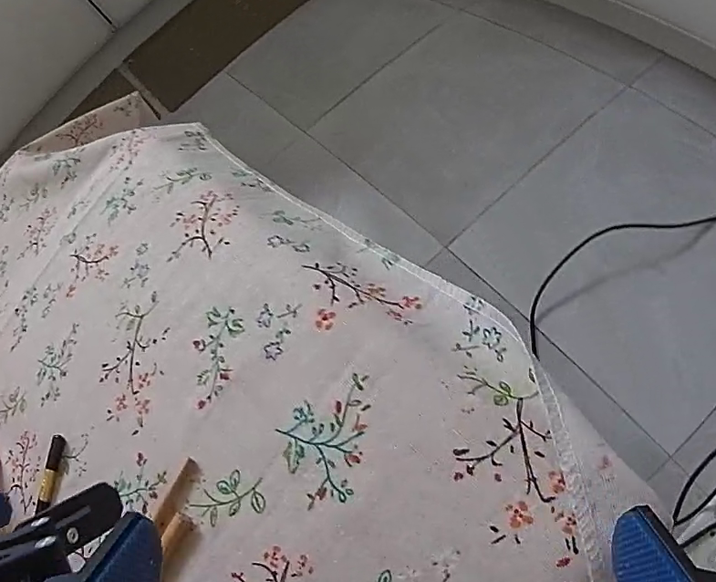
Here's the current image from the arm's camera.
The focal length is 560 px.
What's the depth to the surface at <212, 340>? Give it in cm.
28.2 cm
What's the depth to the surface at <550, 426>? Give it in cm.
19.4 cm
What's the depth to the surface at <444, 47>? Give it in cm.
71.8 cm
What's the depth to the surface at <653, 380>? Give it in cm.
42.0 cm
